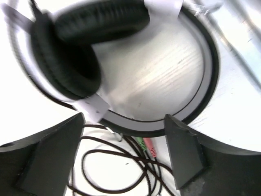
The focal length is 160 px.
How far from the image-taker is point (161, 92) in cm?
21.3

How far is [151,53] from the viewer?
0.211m

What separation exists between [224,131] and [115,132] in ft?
0.438

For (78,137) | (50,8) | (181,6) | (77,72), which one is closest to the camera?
(78,137)

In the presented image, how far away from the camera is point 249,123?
0.610 feet

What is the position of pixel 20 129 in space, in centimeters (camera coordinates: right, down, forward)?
(-20.9, 5.5, 29.9)

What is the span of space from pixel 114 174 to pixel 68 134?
0.531ft

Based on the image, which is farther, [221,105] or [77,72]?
[221,105]

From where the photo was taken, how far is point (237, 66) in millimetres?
184

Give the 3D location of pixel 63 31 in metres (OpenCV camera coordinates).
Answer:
(-0.061, -0.063, 0.144)

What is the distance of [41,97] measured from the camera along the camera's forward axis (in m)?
0.274

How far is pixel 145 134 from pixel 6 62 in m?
0.287

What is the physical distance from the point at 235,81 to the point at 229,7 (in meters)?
0.086

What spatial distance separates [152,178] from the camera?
23.1cm

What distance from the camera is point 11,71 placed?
0.946ft

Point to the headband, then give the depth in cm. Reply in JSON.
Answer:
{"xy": [205, 69], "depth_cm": 18.9}

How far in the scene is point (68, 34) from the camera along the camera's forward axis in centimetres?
14.5

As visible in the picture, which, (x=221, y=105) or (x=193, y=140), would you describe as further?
(x=221, y=105)
